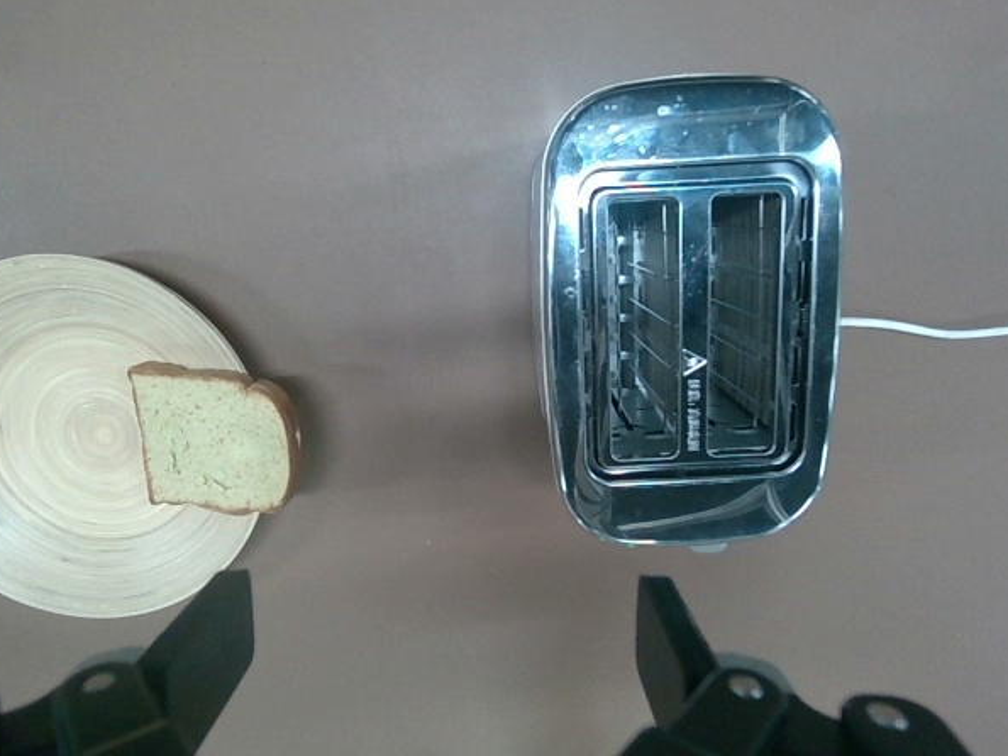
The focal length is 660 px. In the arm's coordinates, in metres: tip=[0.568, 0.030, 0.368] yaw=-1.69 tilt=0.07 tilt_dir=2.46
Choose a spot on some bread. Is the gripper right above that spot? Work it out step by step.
Bread: pixel (216, 429)
Spot straight below the gripper: (491, 346)
Gap right in the image: about -0.211 m
Gap up in the image: about -0.055 m
Image right, in the arm's axes = (cos(yaw), sin(yaw)) = (cos(-1.69), sin(-1.69)) = (-0.119, -0.993)
Image up, in the arm's axes = (-sin(yaw), cos(yaw)) = (0.993, -0.119)
Move = gap right * image right + gap up * image up = -0.211 * (-0.119, -0.993) + (-0.055) * (0.993, -0.119) = (-0.030, 0.216) m
New position = tip + move = (0.568, 0.030) + (-0.030, 0.216) = (0.538, 0.246) m
Distance to move = sqrt((-0.030)^2 + 0.216^2) = 0.218 m
Lined up (within 0.02 m)? 0.218 >= 0.02, so no
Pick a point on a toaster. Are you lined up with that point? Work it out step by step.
Toaster: pixel (690, 209)
Spot straight below the gripper: (491, 346)
Gap right in the image: about 0.107 m
Gap up in the image: about 0.099 m
Image right, in the arm's axes = (cos(yaw), sin(yaw)) = (cos(-1.69), sin(-1.69)) = (-0.119, -0.993)
Image up, in the arm's axes = (-sin(yaw), cos(yaw)) = (0.993, -0.119)
Move = gap right * image right + gap up * image up = 0.107 * (-0.119, -0.993) + 0.099 * (0.993, -0.119) = (0.086, -0.118) m
New position = tip + move = (0.568, 0.030) + (0.086, -0.118) = (0.654, -0.088) m
Distance to move = sqrt(0.086^2 + (-0.118)^2) = 0.146 m
Lined up (within 0.02 m)? 0.146 >= 0.02, so no
